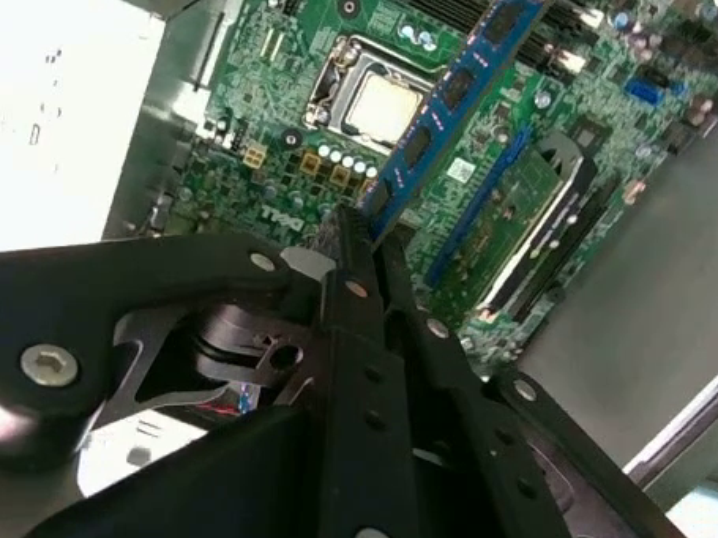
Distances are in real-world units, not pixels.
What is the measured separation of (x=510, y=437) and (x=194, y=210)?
0.983ft

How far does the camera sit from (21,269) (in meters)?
0.083

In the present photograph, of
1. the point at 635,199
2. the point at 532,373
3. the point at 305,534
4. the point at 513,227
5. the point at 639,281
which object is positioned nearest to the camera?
the point at 305,534

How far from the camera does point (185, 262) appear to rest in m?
0.103

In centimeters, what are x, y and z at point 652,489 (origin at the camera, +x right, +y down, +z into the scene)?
(12.3, 9.3, 26.7)

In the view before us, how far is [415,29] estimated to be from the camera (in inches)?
12.60

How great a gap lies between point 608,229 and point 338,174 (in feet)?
0.537

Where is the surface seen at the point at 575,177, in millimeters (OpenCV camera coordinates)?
(97, -41, 291)

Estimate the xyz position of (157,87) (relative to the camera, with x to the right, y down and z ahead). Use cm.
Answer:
(-7.1, -6.4, 21.6)

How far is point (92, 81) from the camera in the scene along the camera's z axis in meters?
0.191

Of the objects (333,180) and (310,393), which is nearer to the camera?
(310,393)

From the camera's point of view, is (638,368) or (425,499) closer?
(425,499)

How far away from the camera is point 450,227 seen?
377 mm

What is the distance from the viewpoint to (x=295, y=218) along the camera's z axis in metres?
0.371

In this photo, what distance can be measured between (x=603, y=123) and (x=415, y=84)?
10.5 centimetres

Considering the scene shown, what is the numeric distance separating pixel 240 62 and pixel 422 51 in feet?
0.309

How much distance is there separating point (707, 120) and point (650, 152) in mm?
30

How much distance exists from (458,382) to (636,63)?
0.924ft

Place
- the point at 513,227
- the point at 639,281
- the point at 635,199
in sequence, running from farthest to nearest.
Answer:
the point at 635,199 → the point at 639,281 → the point at 513,227

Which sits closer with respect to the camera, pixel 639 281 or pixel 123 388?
pixel 123 388

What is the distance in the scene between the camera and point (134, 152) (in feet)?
0.725

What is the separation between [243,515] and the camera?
7.0 cm

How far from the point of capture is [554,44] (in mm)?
322
